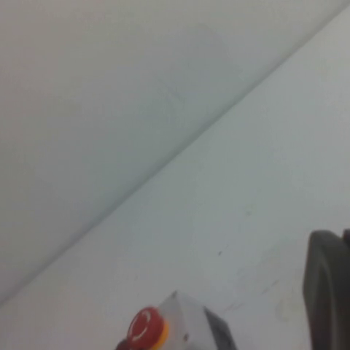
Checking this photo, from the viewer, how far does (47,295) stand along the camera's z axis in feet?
2.789

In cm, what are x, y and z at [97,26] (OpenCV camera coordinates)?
(-11.0, -21.0, 62.7)

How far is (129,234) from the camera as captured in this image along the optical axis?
741mm

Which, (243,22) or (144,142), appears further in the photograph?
(144,142)

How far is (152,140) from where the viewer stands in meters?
0.750

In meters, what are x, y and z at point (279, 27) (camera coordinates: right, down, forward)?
(0.156, -0.221, 0.666)

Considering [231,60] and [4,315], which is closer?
[231,60]

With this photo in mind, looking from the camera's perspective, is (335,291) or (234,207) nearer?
(335,291)

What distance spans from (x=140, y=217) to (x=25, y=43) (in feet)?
1.068

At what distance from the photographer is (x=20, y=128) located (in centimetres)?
70.1

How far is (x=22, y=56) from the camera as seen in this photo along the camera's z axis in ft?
2.100

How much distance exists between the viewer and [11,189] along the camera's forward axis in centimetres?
76.5

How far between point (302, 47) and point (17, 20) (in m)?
0.420

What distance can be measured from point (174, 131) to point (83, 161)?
0.164m

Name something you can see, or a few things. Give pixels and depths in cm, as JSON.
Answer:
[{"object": "large red mushroom button", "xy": [144, 327], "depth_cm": 36.9}]

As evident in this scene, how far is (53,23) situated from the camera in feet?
2.037

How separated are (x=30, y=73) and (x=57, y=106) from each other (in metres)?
0.062

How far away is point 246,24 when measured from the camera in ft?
2.151
